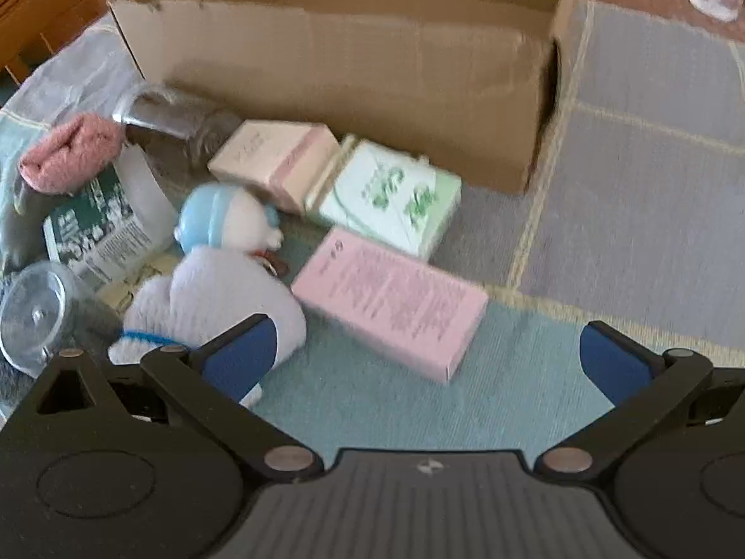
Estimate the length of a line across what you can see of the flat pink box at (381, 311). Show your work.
Physical size ~ 4.2 cm
Endpoints: (366, 342), (410, 256)
Size in pixels = sqrt((410 - 366)**2 + (342 - 256)**2) = 97 px
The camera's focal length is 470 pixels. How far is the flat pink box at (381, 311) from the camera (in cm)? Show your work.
Distance = focal length * physical size / size in pixels = 470 * 4.2 / 97 = 20.4 cm
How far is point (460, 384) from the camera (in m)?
0.201
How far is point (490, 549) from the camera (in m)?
0.040
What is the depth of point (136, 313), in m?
0.179
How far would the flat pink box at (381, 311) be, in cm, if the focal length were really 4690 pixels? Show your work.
Distance = focal length * physical size / size in pixels = 4690 * 4.2 / 97 = 203.1 cm
